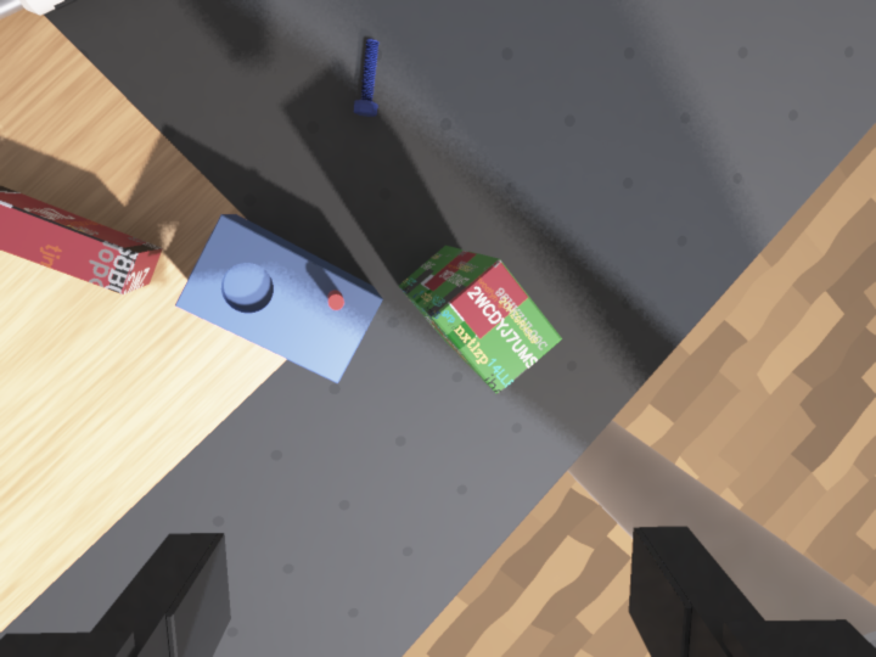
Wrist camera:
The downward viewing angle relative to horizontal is 75 degrees.
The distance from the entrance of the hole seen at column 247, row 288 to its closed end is 0.007 meters.
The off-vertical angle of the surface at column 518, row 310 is 90 degrees.
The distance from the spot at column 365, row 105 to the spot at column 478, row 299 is 0.124 meters.
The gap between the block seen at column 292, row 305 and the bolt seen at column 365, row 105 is 0.068 meters.
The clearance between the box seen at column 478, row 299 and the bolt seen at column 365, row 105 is 0.070 meters.
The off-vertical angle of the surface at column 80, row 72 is 90 degrees.
